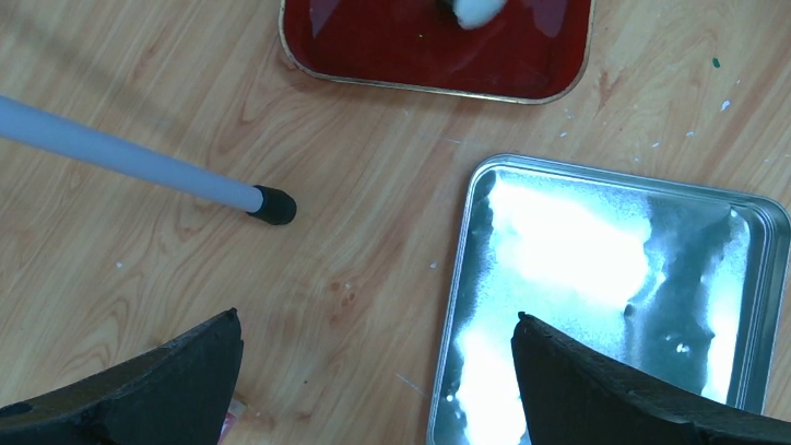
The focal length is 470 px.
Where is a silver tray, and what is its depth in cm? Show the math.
Location: (637, 259)
Edge pixels: (448, 310), (769, 364)
Size in the image = √((769 - 448)² + (364 - 310)²) = 326 px
Physical size ≈ 18.7 cm
Depth = focal length · physical size / size in the image = 470 · 18.7 / 326 = 27.0 cm
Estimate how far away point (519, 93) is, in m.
0.268
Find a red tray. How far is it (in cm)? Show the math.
Location: (384, 43)
Edge pixels: (286, 51), (587, 51)
Size in the image = 587 - 286 = 301 px
Physical size ≈ 16.3 cm
Depth = focal length · physical size / size in the image = 470 · 16.3 / 301 = 25.5 cm
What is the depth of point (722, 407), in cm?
8.2
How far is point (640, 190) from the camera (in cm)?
27.2
